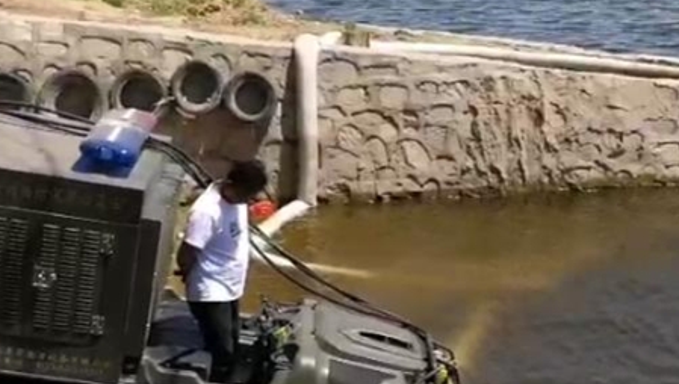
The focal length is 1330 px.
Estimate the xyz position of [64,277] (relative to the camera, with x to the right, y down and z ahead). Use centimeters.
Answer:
(-124, 39, 608)

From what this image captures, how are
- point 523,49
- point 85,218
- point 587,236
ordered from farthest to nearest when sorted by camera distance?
point 523,49 > point 587,236 > point 85,218

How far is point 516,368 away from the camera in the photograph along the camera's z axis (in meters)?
8.80

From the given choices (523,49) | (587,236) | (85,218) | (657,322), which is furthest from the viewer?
(523,49)

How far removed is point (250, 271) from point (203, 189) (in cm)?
385

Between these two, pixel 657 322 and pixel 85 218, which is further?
pixel 657 322

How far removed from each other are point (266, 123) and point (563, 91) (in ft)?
9.70

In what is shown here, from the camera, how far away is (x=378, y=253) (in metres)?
11.5

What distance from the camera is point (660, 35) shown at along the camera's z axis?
22.5 metres

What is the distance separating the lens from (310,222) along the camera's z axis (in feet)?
40.4

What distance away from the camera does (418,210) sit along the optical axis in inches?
505

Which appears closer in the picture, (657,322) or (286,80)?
(657,322)

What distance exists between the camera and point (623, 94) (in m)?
13.1

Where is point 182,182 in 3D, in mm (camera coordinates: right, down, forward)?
(-812, -49, 6970)

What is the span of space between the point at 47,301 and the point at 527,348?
4.07 m

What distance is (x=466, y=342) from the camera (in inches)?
365

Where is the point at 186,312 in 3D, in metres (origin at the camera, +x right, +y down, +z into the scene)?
(-0.82, 0.65, 7.24)

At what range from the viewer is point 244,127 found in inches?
493

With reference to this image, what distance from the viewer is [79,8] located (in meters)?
14.1

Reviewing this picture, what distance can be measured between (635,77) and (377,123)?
2.68 meters

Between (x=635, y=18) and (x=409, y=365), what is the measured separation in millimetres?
18628

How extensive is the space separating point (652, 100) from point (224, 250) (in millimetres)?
7634

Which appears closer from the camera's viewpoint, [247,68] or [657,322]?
[657,322]
